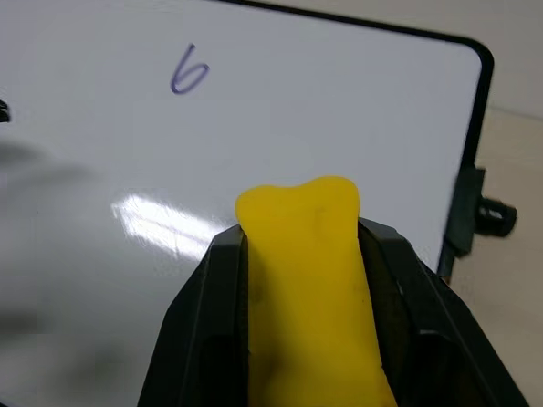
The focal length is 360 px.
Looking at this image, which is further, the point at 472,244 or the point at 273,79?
the point at 273,79

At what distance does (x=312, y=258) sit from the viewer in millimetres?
89

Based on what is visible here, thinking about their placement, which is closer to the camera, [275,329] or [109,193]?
[275,329]

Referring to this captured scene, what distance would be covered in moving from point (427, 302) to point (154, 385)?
0.049 meters

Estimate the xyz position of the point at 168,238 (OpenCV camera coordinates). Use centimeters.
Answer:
(-4.0, 1.4, 13.9)

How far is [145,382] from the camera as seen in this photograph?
0.187 feet

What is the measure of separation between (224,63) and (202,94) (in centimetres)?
2.0

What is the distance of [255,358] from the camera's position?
84 millimetres

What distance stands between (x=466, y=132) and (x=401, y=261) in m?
0.096

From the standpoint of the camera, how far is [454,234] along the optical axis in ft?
0.426

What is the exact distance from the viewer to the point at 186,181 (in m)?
0.147

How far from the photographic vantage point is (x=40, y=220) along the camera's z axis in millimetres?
146

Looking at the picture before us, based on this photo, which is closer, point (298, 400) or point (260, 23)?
point (298, 400)

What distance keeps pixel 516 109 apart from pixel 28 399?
0.712 ft

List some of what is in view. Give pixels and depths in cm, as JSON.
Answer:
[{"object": "yellow eraser", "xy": [311, 286], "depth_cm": 8.6}]

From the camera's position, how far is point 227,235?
93mm

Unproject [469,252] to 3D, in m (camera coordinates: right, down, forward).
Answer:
(0.070, 0.017, 0.127)

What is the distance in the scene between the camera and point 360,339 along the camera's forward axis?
3.15 inches
